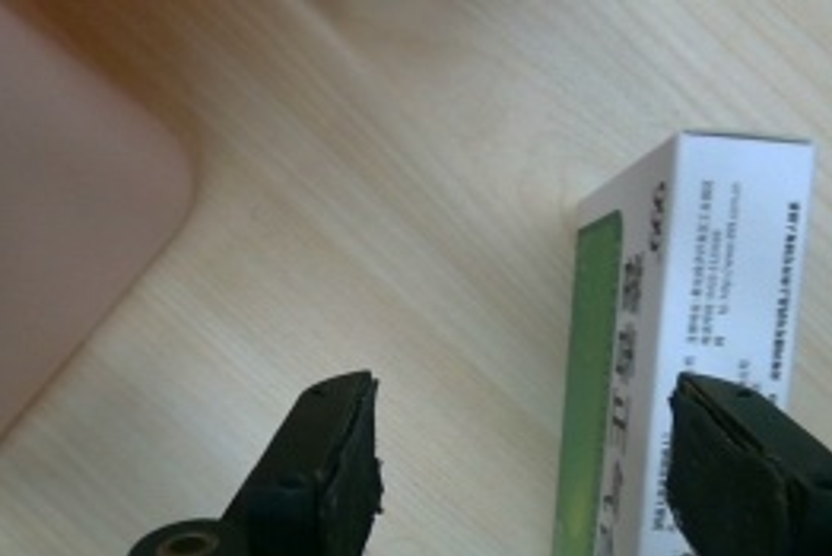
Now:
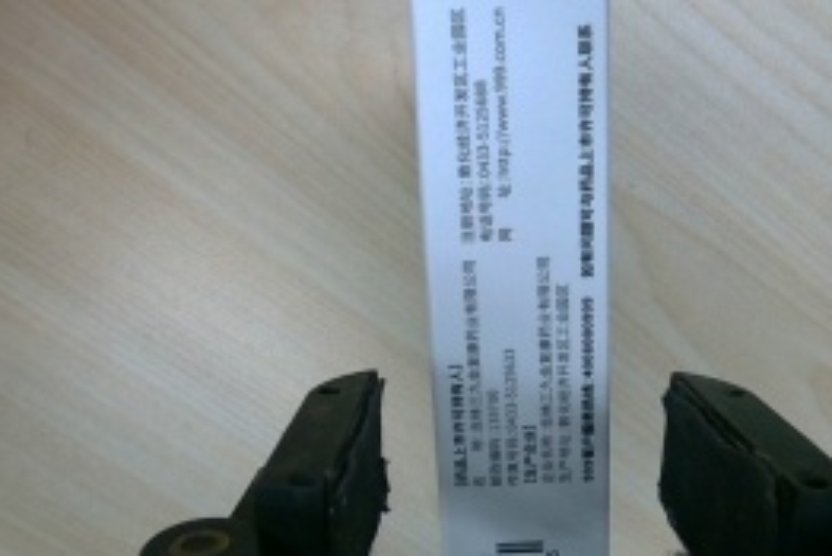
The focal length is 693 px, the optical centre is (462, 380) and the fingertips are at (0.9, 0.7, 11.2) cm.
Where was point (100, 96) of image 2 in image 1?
[319, 188]
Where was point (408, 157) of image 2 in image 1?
[561, 265]
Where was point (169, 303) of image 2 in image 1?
[342, 361]
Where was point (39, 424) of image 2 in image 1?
[205, 451]
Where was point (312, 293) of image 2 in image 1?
[465, 369]
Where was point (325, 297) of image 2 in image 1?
[475, 373]
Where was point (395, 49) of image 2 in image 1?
[564, 182]
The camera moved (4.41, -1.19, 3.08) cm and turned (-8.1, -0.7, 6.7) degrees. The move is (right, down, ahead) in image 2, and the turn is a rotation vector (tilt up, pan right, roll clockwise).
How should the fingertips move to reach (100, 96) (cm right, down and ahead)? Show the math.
In image 1: (319, 188)
Lens distortion: small
Corrected for the turn = (319, 188) rotated by (8.1, 0.7, -6.7) degrees = (293, 97)
Disparity in x = 293 − 100 = 193 px
Pixels from centre = 293 − 462 = -169 px
Depth = (focal length × move right − pixels from centre × move ahead) / disparity = (693 × 4.41 − (-169) × 3.08) / 193 = (3056.13 − (-520.52)) / 193 = 3576.65 / 193 = 18.5 cm
Right of the camera = (x − centre x) × depth / focal length = (100 − 462) × 18.5 / 693 = -9.7 cm
Down from the camera = (y − centre y) × depth / focal length = (96 − 380) × 18.5 / 693 = -7.6 cm
Offset = (right, down, depth) − fingertips = (-9.7, -7.6, 18.5) − (0.9, 0.7, 11.2) = (-10.6, -8.3, 7.3) cm
If I closed now, would that point be between the fingertips? no
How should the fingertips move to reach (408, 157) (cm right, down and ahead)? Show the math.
In image 1: (561, 265)
Lens distortion: small
Corrected for the turn = (561, 265) rotated by (8.1, 0.7, -6.7) degrees = (553, 149)
Disparity in x = 553 − 408 = 145 px
Pixels from centre = 553 − 462 = 91 px
Depth = (focal length × move right − pixels from centre × move ahead) / disparity = (693 × 4.41 − 91 × 3.08) / 145 = (3056.13 − 280.28) / 145 = 2775.85 / 145 = 19.1 cm
Right of the camera = (x − centre x) × depth / focal length = (408 − 462) × 19.1 / 693 = -1.5 cm
Down from the camera = (y − centre y) × depth / focal length = (157 − 380) × 19.1 / 693 = -6.1 cm
Offset = (right, down, depth) − fingertips = (-1.5, -6.1, 19.1) − (0.9, 0.7, 11.2) = (-2.4, -6.8, 7.9) cm
If I closed now, would that point be between the fingertips? no
